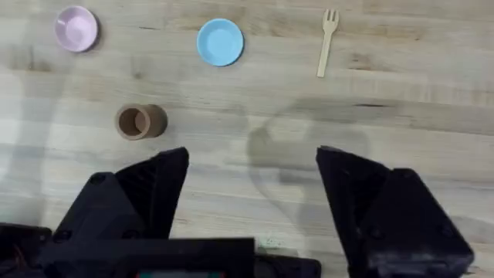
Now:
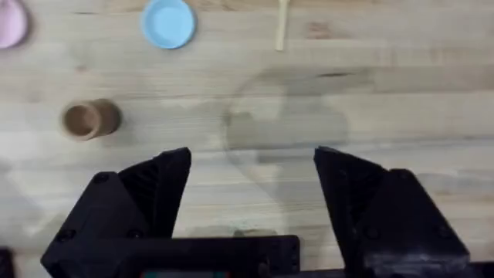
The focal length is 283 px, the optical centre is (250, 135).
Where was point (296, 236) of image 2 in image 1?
[318, 261]
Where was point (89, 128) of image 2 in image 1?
[140, 130]
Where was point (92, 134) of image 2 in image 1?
[141, 135]
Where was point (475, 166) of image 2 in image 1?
out of view
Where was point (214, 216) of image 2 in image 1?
[238, 229]
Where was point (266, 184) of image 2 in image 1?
[293, 204]
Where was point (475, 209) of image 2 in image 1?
out of view
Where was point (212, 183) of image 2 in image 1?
[241, 196]
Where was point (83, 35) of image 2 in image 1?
[144, 47]
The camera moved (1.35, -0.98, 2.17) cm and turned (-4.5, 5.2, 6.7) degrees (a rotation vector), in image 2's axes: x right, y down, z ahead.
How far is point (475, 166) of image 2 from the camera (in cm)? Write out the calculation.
Same point in image 1: out of view, so can't triangulate
Depth by eye ≈ 49.4 cm
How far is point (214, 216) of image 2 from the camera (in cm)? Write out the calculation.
Same point in image 1: (238, 229)
Lens distortion: small
Without the rotation = (238, 229) rotated by (4.5, -5.2, -6.7) degrees = (222, 208)
Disparity in x = 222 - 214 = 8 px, too small to triangulate
Depth by eye ≈ 49.0 cm
